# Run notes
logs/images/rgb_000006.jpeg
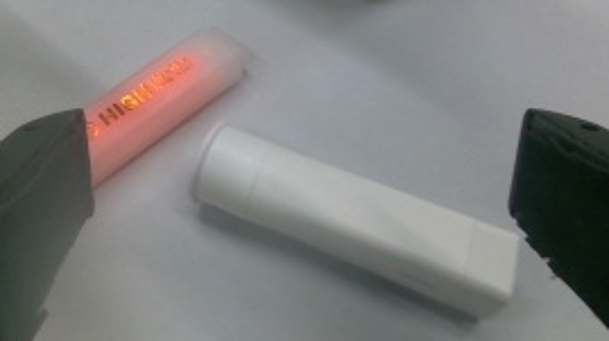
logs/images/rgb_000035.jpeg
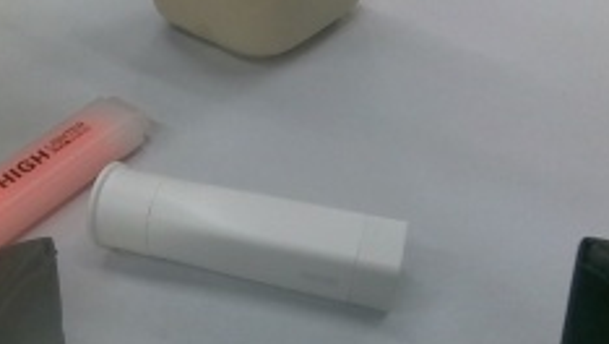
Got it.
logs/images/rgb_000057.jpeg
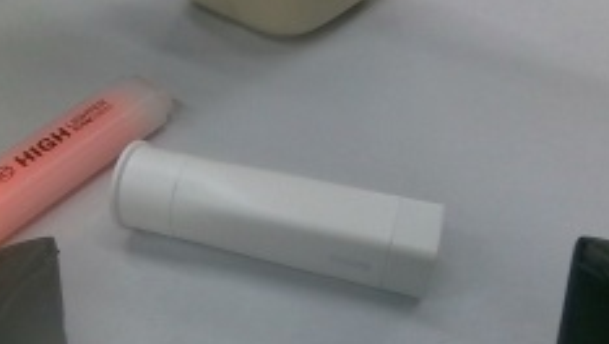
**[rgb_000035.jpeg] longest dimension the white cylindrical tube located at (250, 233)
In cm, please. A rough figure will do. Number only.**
9

